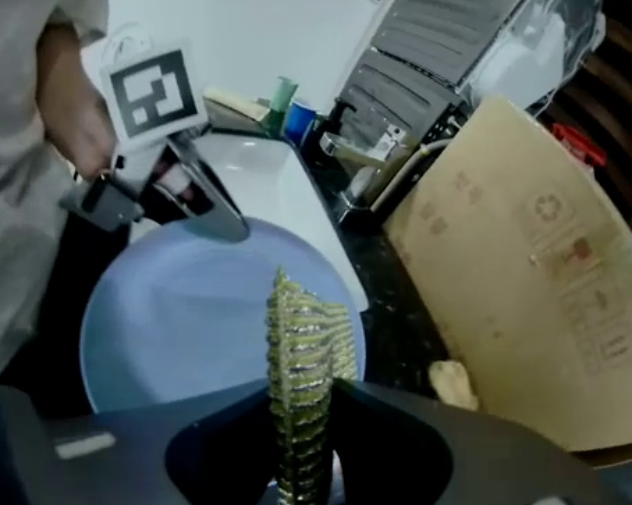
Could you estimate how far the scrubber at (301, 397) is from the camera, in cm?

About 7.0 cm.

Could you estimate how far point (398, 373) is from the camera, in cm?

About 23.5 cm.

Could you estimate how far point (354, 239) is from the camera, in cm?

About 35.4 cm.

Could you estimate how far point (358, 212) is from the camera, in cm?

About 40.7 cm.

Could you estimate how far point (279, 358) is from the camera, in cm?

About 7.3 cm.

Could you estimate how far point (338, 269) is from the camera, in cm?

About 35.7 cm.

